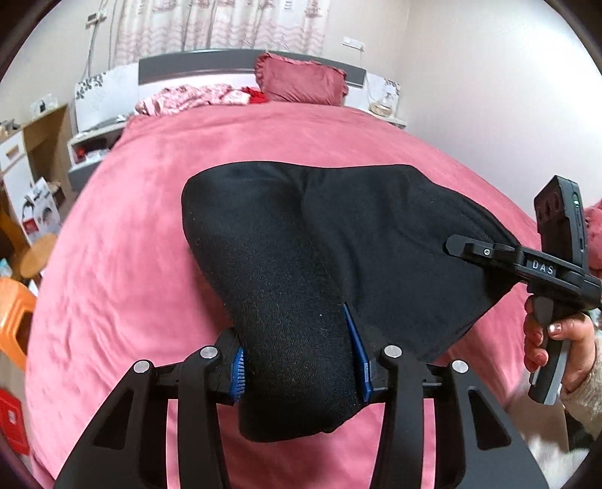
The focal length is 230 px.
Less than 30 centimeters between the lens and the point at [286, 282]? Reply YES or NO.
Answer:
YES
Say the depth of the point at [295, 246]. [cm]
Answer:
12.8 centimeters
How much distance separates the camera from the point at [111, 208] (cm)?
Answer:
30.9 centimeters
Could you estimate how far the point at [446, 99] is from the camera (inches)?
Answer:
56.2 inches
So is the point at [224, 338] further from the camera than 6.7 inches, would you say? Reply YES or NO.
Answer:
NO
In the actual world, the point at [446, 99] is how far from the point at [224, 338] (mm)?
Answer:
2321 millimeters
